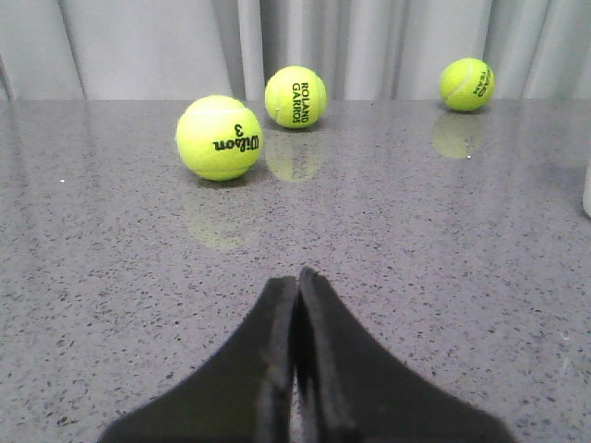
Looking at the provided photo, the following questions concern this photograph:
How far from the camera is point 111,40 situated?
583mm

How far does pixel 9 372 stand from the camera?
19.3cm

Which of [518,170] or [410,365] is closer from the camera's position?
[410,365]

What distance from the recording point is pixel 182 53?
59.6 centimetres

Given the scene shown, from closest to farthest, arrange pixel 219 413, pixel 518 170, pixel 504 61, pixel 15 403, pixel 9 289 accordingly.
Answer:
pixel 219 413 → pixel 15 403 → pixel 9 289 → pixel 518 170 → pixel 504 61

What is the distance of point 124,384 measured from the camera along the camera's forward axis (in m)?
0.188

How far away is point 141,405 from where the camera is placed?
17.8cm

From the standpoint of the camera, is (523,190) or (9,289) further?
(523,190)

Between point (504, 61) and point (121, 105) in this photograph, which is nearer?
point (121, 105)

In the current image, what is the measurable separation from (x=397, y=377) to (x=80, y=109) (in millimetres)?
594

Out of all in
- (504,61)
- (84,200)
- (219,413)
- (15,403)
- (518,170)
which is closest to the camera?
(219,413)

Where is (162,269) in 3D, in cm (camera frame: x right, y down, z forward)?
(-7.7, 4.0, 26.1)

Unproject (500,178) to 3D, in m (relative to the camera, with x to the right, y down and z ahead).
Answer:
(0.173, -0.019, 0.387)

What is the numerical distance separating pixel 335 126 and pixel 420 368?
1.177 feet

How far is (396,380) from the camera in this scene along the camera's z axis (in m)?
0.071

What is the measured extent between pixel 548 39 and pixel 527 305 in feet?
1.716

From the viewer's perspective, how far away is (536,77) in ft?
2.121

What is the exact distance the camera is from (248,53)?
1.972 feet

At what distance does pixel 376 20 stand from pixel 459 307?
0.468m

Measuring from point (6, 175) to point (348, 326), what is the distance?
0.388m

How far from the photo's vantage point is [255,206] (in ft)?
1.096

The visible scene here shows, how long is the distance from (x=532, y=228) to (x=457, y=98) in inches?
11.43

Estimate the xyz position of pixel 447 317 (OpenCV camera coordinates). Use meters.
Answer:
(0.075, 0.058, 0.226)
